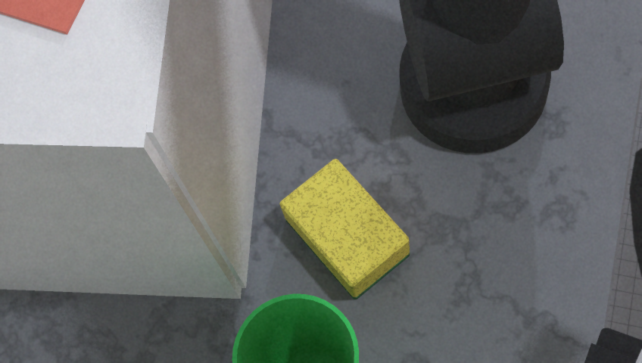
### Can I get the width of the sponge at (345, 228)?
a: 1.3 inches b: 7.4 inches c: 4.1 inches d: 2.3 inches
d

### Next: overall length of the sponge at (345, 228).
a: 3.6 inches b: 7.8 inches c: 17.1 inches d: 37.4 inches
a

